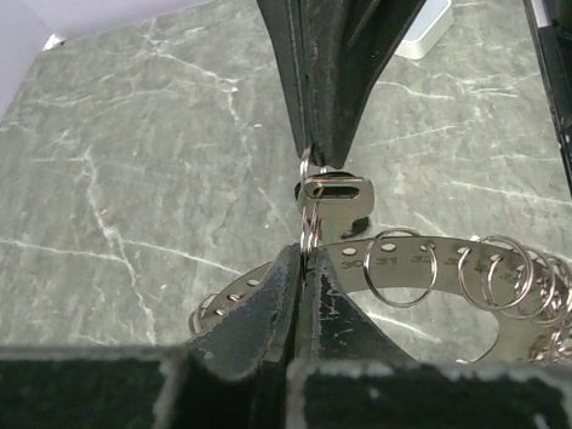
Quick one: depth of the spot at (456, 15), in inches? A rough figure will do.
20

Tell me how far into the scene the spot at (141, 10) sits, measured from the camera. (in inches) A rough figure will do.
32

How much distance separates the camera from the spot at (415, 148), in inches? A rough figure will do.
18

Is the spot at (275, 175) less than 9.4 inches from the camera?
nope

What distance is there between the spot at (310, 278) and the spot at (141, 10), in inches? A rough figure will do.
32

